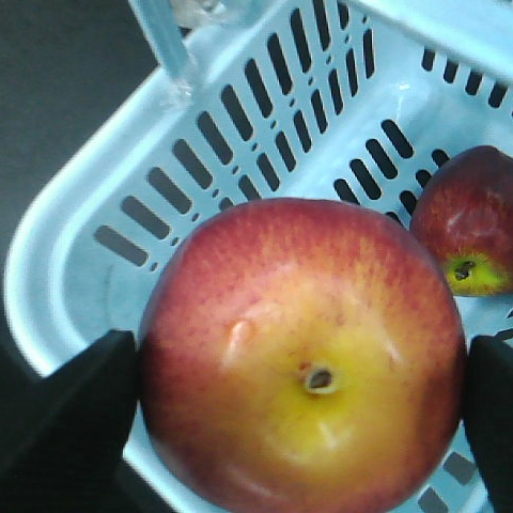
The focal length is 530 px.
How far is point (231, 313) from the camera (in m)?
0.104
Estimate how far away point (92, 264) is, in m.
0.221
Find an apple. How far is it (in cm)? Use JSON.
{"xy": [301, 357], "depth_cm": 10.5}
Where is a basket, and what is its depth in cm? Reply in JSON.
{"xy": [321, 98], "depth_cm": 31.5}
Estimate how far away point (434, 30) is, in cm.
12.3
